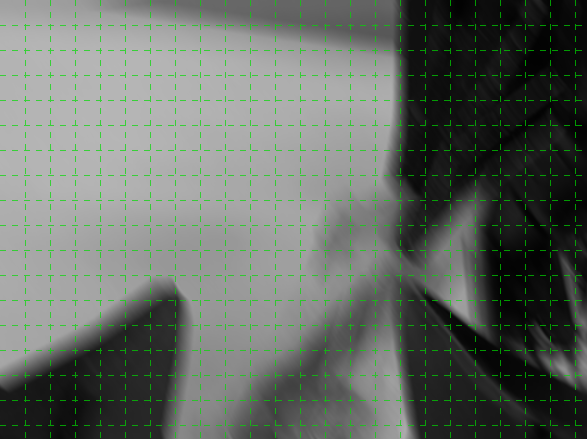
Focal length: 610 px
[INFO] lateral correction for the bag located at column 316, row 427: right
